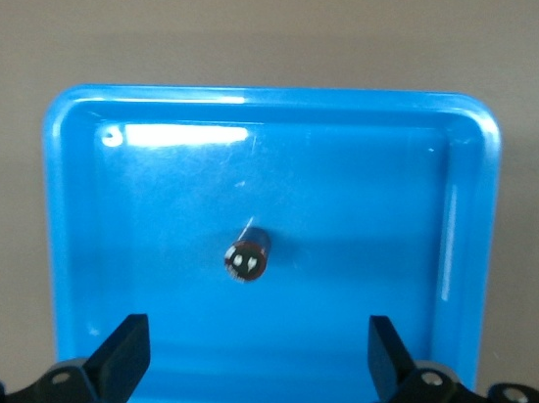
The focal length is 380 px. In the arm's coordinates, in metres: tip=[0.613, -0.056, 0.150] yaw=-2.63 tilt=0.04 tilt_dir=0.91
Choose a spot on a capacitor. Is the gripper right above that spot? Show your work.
Capacitor: pixel (247, 254)
Spot straight below the gripper: (277, 250)
Offset right in the image ≈ -0.018 m
Offset up in the image ≈ 0.009 m
Image right, in the arm's axes = (cos(yaw), sin(yaw)) = (cos(-2.63), sin(-2.63)) = (-0.872, -0.490)
Image up, in the arm's axes = (-sin(yaw), cos(yaw)) = (0.490, -0.872)
Move = offset right × image right + offset up × image up = -0.018 × (-0.872, -0.490) + 0.009 × (0.490, -0.872) = (0.020, 0.001) m
Goal = tip + move = (0.613, -0.056) + (0.020, 0.001) = (0.633, -0.055) m
Distance to move = √(0.020² + 0.001²) = 0.02002 m
Lined up (within 0.02 m)? 0.02002 ≥ 0.02, so no
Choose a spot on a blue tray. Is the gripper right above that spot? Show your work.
Blue tray: pixel (259, 97)
Spot straight below the gripper: (277, 250)
Offset right in the image ≈ -0.008 m
Offset up in the image ≈ 0.118 m
Image right, in the arm's axes = (cos(yaw), sin(yaw)) = (cos(-2.63), sin(-2.63)) = (-0.872, -0.490)
Image up, in the arm's axes = (-sin(yaw), cos(yaw)) = (0.490, -0.872)
Move = offset right × image right + offset up × image up = -0.008 × (-0.872, -0.490) + 0.118 × (0.490, -0.872) = (0.065, -0.099) m
Goal = tip + move = (0.613, -0.056) + (0.065, -0.099) = (0.678, -0.155) m
Distance to move = √(0.065² + (-0.099)²) = 0.118 m
Lined up (within 0.02 m)? 0.118 ≥ 0.02, so no
